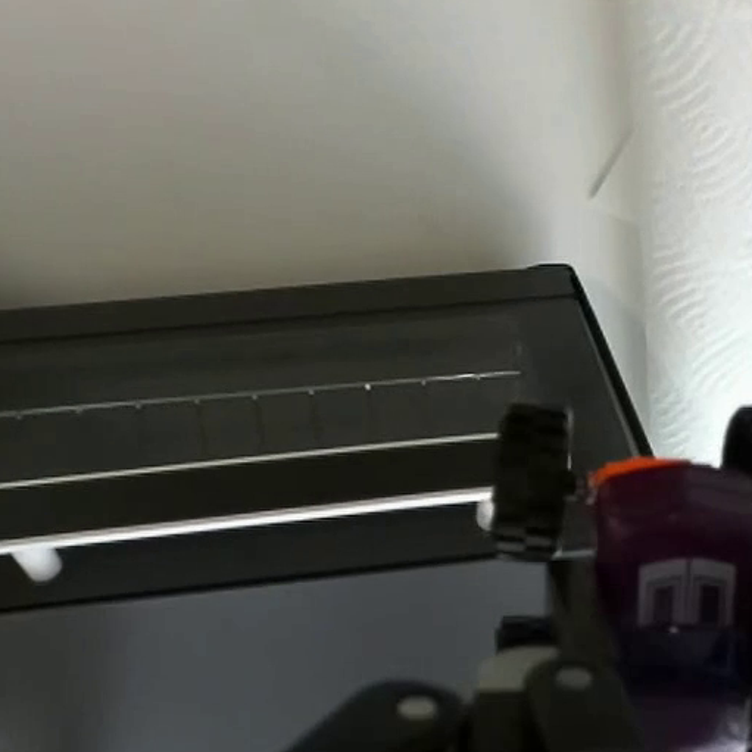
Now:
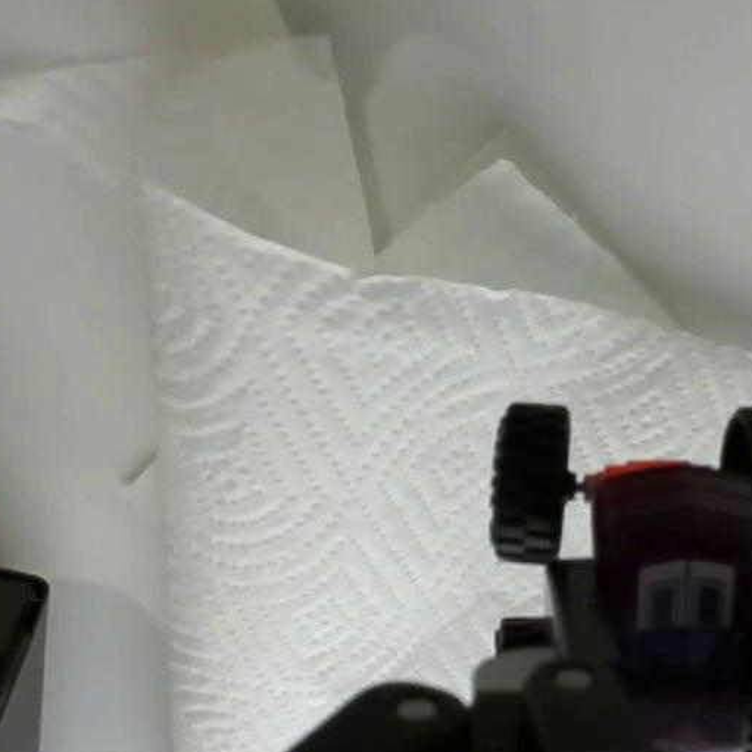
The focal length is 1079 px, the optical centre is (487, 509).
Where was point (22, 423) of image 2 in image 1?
[535, 169]
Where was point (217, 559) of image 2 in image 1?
[695, 187]
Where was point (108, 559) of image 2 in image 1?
[587, 253]
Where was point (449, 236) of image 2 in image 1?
out of view
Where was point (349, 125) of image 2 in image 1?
out of view
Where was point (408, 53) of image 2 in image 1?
out of view
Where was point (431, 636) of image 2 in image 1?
out of view
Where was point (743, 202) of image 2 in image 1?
out of view
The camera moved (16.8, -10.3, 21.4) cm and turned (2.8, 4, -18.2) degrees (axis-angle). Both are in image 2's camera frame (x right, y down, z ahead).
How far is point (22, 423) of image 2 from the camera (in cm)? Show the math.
In image 1: (535, 169)
Lens distortion: small
With the camera's turn undone = (535, 169) rotated by (-2.8, -4, 18.2) degrees = (555, 246)
Parallax in x = 555 - 22 = 533 px
Pixels from centre = 555 - 487 = 68 px
Depth = (focal length * move right - pixels from centre * move ahead) / parallax = (1079 * 16.8 - 68 * 21.4) / 533 = (18127.2 - 1455.2) / 533 = 16672 / 533 = 31.3 cm
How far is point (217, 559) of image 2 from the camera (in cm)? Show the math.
In image 1: (695, 187)
Lens distortion: small
With the camera's turn undone = (695, 187) rotated by (-2.8, -4, 18.2) degrees = (696, 314)
Parallax in x = 696 - 217 = 479 px
Pixels from centre = 696 - 487 = 209 px
Depth = (focal length * move right - pixels from centre * move ahead) / parallax = (1079 * 16.8 - 209 * 21.4) / 479 = (18127.2 - 4472.6) / 479 = 13654.6 / 479 = 28.5 cm
